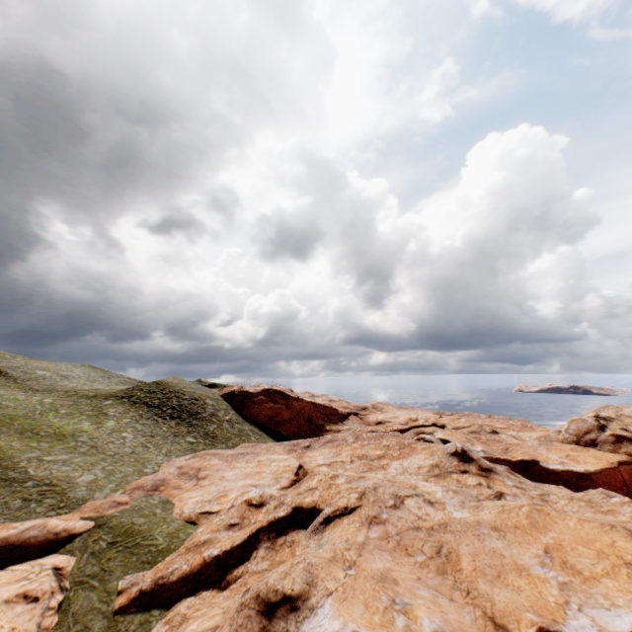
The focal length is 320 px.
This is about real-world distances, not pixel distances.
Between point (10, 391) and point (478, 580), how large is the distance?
65.0 m

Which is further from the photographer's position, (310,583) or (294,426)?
(294,426)

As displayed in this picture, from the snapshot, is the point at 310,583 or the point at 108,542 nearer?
the point at 310,583

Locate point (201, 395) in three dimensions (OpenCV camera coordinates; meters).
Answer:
(-19.19, 13.37, 53.16)

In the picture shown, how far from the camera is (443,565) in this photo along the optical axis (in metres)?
19.0

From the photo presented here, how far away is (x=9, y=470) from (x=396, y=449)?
39436 millimetres

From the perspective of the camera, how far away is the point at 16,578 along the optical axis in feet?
56.0

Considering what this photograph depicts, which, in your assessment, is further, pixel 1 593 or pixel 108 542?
pixel 108 542

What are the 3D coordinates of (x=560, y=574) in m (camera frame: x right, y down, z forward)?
(13.15, 13.89, 17.00)

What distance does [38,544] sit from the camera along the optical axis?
19234 mm

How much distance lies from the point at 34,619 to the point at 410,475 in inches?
1215

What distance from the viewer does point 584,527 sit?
1994 centimetres

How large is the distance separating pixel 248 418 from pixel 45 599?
40.2 metres

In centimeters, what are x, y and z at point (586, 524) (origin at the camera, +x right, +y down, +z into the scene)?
(1725, 1334, 2019)

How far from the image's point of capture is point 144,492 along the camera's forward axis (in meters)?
27.3

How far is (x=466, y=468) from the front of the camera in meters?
34.4

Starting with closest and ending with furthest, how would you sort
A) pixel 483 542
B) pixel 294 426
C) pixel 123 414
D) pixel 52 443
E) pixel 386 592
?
pixel 386 592 → pixel 483 542 → pixel 52 443 → pixel 123 414 → pixel 294 426

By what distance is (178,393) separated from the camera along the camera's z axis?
2020 inches

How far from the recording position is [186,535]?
75.1 feet

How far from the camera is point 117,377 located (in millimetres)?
76500

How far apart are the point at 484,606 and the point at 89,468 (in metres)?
32.1

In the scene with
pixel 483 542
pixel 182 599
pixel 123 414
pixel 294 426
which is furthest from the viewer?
pixel 294 426

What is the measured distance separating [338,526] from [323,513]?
6.02 ft
